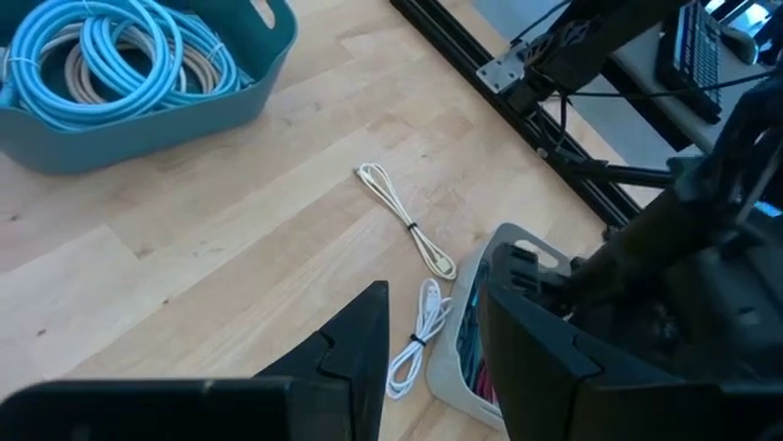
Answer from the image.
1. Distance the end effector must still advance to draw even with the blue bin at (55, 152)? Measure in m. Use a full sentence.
To be level with the blue bin at (55, 152), the gripper must still advance 0.219 metres.
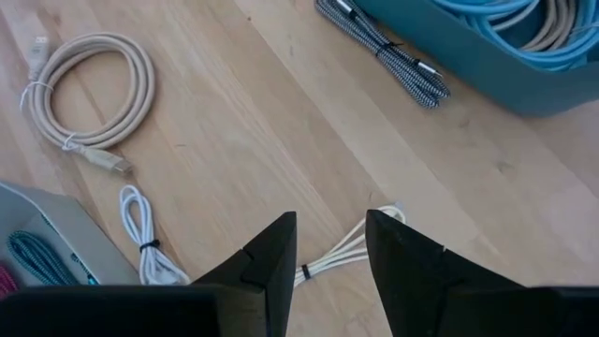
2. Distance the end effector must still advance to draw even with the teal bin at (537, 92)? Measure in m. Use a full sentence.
To be level with the teal bin at (537, 92), the gripper must still advance 0.130 metres.
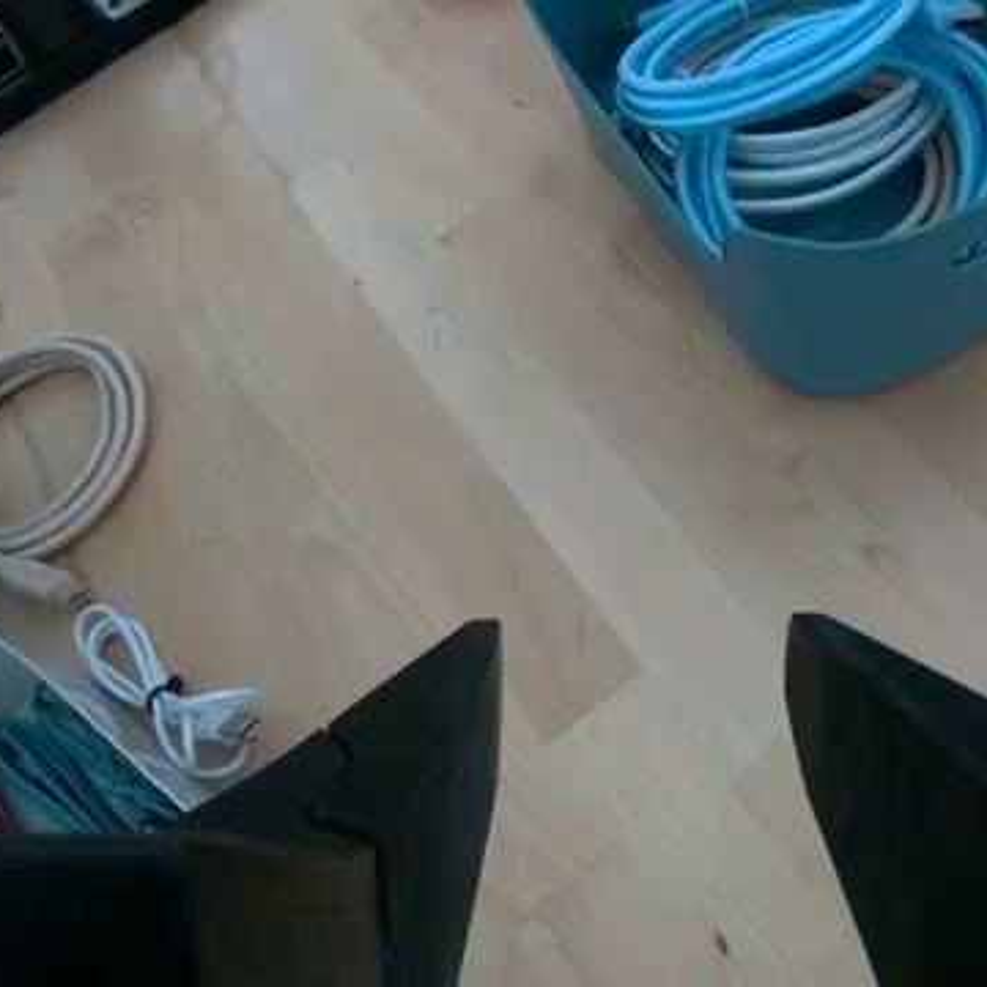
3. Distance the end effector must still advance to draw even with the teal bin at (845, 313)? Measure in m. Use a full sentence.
To be level with the teal bin at (845, 313), the gripper must still advance 0.214 metres.
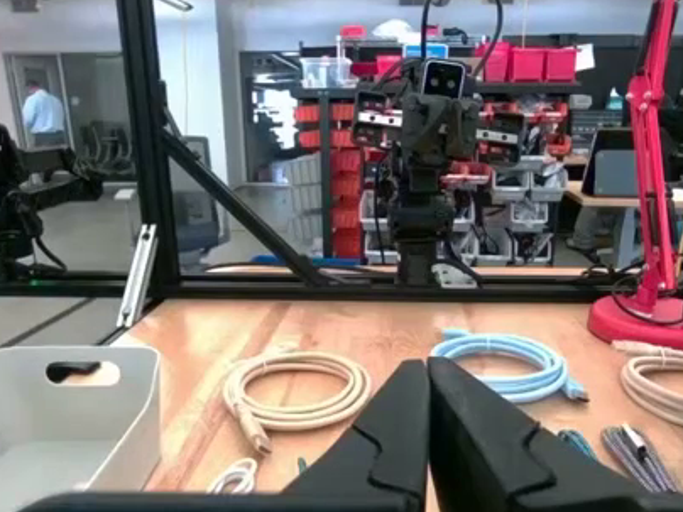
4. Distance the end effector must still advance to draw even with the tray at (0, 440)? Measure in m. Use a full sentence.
To be level with the tray at (0, 440), the gripper must still advance 0.242 metres.
